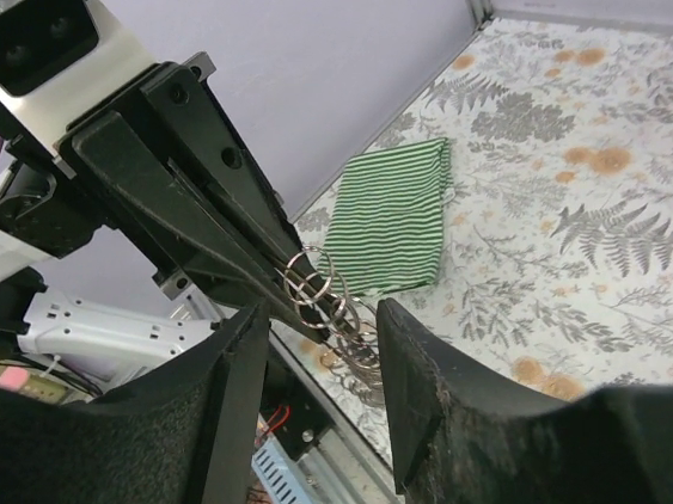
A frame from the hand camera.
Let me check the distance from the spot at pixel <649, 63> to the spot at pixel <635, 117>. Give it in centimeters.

~11cm

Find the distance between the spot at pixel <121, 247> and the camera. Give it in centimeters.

~74cm

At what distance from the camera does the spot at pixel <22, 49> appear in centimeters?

~16cm

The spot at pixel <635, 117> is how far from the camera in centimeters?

~62cm

